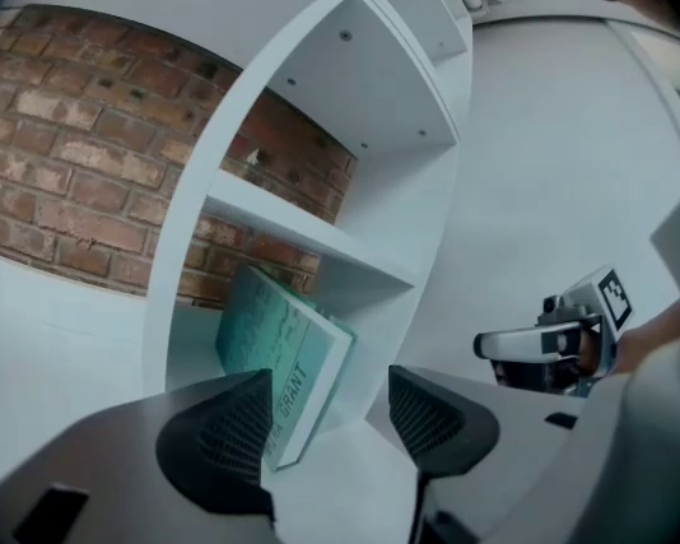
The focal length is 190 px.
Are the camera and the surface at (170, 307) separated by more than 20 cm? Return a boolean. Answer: false
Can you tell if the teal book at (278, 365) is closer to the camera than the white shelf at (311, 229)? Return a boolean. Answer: false
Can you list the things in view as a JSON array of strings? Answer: ["teal book", "white shelf unit", "brick wall", "gripper with black fingertips", "device with a black-and-white square marker"]
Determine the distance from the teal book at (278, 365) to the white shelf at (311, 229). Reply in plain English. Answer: Around 12.7 cm.
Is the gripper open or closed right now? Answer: Open
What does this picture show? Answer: A gripper with two black fingertips is facing a white shelf unit against a brick wall, with a teal book leaning in the lower compartment and another device visible to the right.
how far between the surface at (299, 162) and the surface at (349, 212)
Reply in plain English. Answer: 17.3 cm
